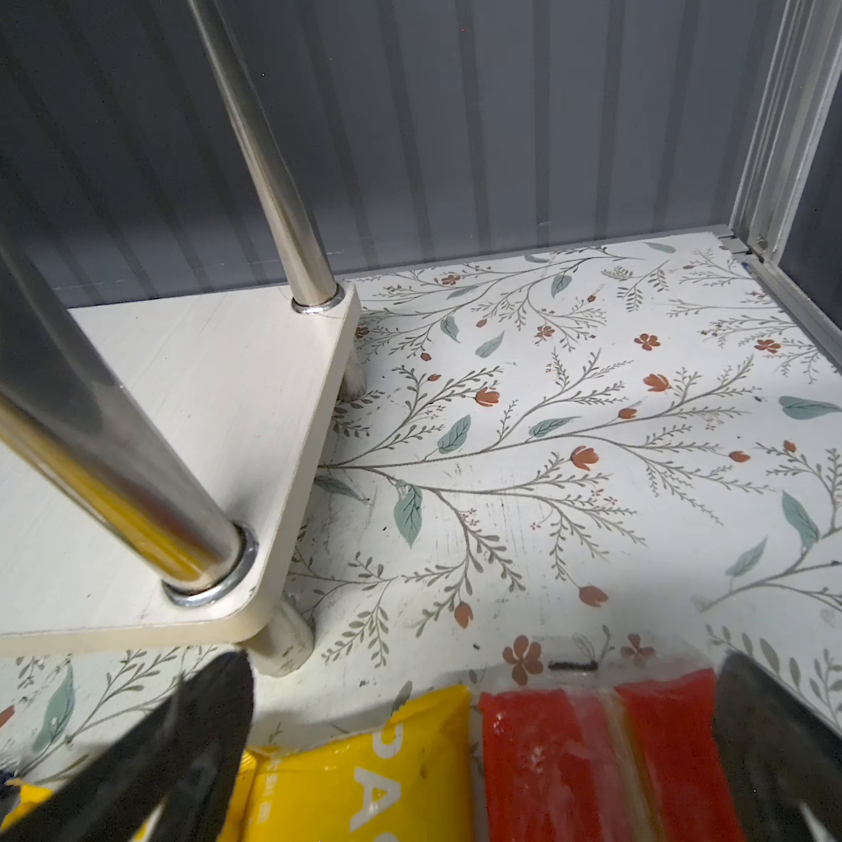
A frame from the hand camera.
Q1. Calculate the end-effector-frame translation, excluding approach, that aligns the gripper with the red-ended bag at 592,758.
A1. Go 3.5 cm to the right and 6.8 cm down.

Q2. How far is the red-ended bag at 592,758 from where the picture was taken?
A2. Roughly 14.6 cm from the viewpoint.

